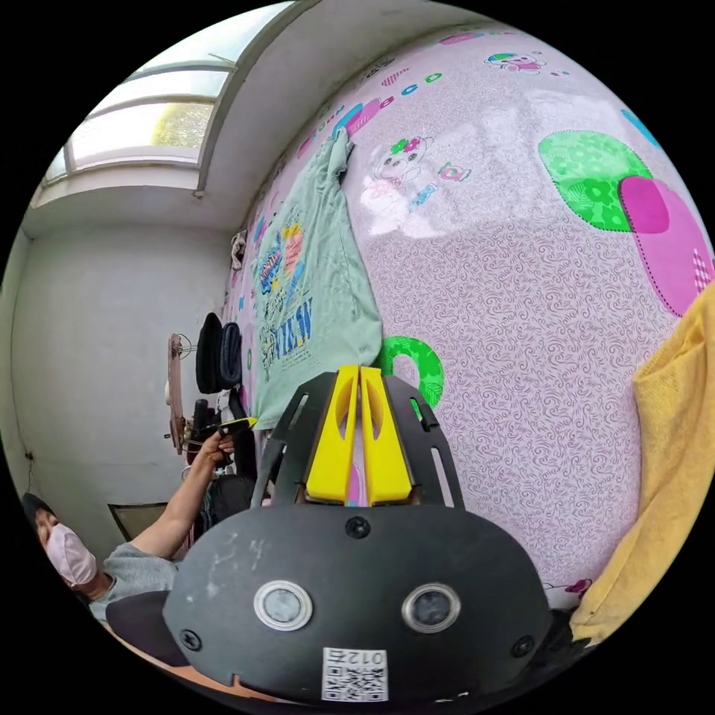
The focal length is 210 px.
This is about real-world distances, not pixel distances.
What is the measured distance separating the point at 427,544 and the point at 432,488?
2.2cm

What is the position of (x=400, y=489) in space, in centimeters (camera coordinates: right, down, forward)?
(1.5, 3.9, 6.0)

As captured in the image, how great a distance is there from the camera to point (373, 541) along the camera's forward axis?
41mm

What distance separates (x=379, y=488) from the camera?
0.198ft

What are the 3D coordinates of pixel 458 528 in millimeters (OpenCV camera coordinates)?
(28, 43, 42)

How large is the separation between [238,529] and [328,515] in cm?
2.4

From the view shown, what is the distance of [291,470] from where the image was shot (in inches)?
2.50

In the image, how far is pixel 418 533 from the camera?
0.042 m

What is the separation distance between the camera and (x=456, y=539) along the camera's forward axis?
40 mm

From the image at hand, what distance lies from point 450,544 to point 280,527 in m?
0.043

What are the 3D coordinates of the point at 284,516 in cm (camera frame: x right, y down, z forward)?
(-1.8, 3.9, 4.5)

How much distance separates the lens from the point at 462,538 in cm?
4.0

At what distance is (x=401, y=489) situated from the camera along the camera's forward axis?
0.196 ft

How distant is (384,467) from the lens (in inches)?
2.62

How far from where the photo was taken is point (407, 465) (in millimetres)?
67
